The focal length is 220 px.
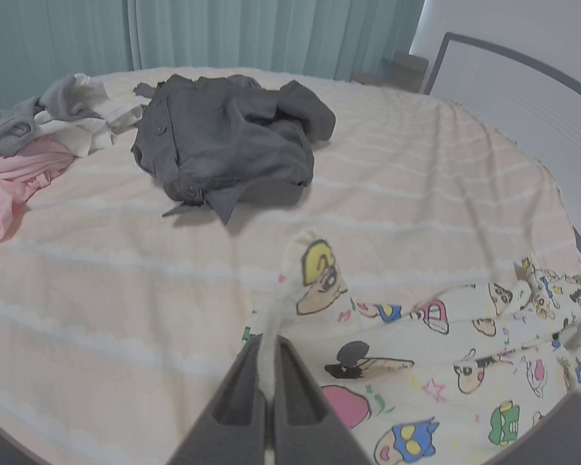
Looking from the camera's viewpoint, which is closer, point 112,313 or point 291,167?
point 112,313

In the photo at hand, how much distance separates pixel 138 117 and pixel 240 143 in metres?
0.339

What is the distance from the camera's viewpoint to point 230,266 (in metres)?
0.191

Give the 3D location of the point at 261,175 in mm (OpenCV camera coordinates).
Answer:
(-28, -54, 206)

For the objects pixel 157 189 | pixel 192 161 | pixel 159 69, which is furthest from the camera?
pixel 159 69

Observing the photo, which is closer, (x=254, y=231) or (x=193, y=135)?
(x=193, y=135)

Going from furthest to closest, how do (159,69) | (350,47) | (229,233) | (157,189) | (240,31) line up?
(350,47), (240,31), (159,69), (157,189), (229,233)

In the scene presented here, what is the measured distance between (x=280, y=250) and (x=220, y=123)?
5.53 inches

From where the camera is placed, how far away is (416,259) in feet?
0.780

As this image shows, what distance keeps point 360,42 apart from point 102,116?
1.559 metres

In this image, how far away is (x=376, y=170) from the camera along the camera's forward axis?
36.2 cm

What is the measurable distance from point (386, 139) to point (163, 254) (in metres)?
0.518

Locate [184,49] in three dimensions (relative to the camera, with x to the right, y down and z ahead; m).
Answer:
(-0.586, -1.056, 0.943)

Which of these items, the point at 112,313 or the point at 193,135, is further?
the point at 193,135

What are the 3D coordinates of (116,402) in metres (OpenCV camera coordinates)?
(-0.114, 0.118, 0.099)

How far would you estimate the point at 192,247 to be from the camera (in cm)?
19.6

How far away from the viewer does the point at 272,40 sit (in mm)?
1009

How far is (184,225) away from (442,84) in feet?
4.801

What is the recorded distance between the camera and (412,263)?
23.2 centimetres

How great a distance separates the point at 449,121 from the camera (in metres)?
0.569

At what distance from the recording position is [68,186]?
0.709 feet

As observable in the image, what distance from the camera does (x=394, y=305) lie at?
0.189 meters

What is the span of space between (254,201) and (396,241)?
0.172 metres
